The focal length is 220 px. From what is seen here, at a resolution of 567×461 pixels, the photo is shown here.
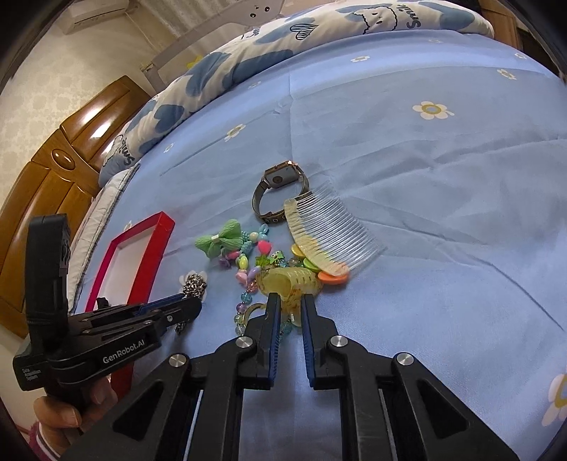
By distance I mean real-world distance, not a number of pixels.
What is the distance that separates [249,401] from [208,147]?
1.372 ft

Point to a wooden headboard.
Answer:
[60,159]

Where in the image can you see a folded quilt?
[283,46]

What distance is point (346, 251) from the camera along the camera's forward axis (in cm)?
14.7

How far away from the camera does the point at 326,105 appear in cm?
27.1

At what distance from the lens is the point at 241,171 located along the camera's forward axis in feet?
0.881

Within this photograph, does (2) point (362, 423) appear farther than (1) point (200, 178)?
No

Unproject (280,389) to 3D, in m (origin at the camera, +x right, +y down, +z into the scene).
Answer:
(-0.005, 0.090, 0.112)

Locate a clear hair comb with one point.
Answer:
(329, 233)

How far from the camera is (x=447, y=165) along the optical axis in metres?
0.141

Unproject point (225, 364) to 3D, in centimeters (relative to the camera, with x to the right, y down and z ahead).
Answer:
(-2.2, 4.1, 6.4)

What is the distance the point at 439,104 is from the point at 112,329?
0.388 m

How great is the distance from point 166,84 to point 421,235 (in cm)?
189.4

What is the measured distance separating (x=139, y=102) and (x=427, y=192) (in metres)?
1.813

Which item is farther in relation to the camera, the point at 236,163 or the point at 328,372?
the point at 236,163

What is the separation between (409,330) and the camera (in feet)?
0.328

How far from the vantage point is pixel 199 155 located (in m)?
0.383

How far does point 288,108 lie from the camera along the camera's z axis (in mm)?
315

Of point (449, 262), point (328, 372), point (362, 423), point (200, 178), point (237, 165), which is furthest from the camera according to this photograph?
point (200, 178)

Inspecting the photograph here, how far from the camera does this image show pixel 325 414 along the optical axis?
0.093 meters
